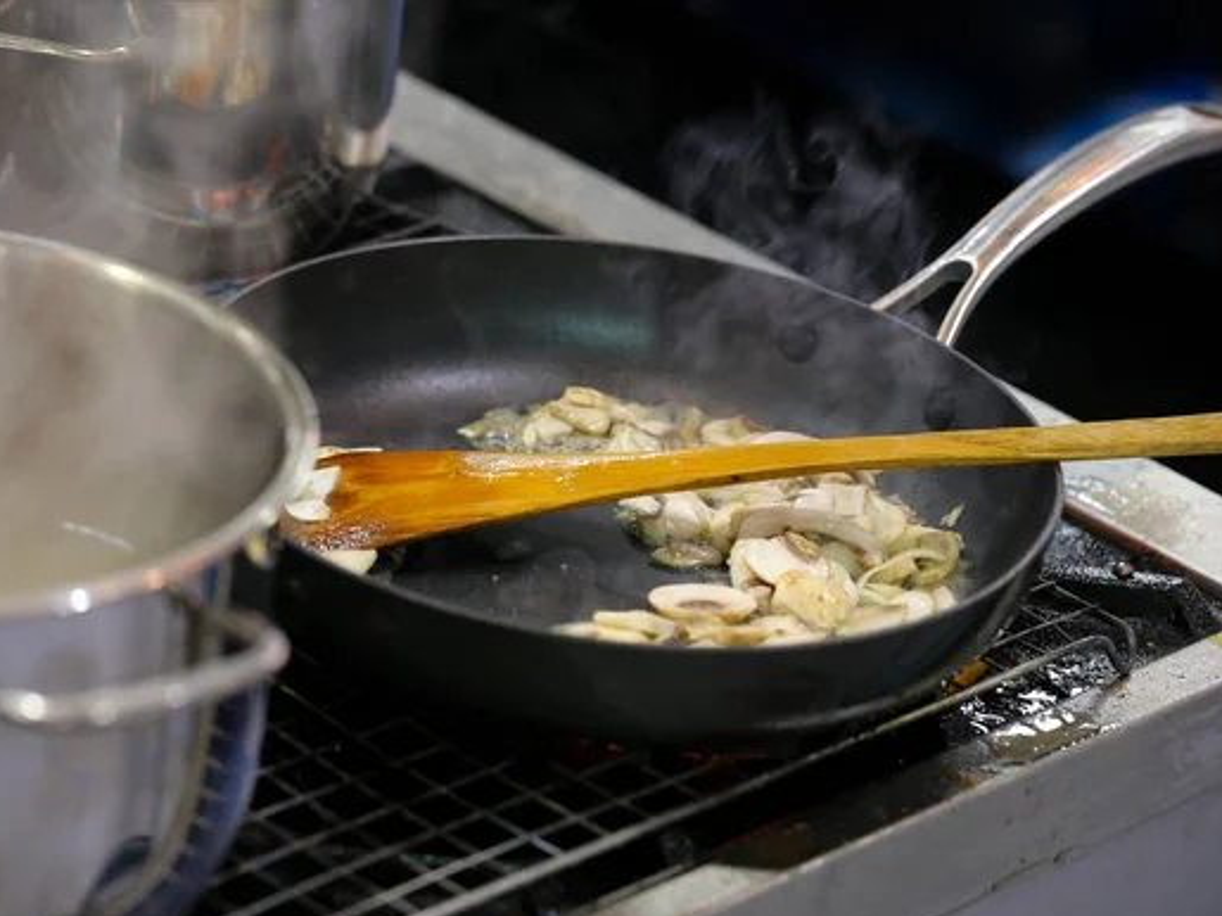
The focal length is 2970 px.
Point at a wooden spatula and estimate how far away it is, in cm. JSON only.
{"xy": [611, 478], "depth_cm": 86.5}
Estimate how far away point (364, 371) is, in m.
0.976
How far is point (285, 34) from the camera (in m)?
0.914
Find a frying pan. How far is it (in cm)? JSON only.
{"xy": [696, 354], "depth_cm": 100.7}
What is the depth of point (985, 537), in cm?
92.4
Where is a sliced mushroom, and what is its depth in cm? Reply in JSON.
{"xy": [810, 525], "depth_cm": 90.7}
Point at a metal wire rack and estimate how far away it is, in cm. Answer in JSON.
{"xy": [558, 808], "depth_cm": 77.9}
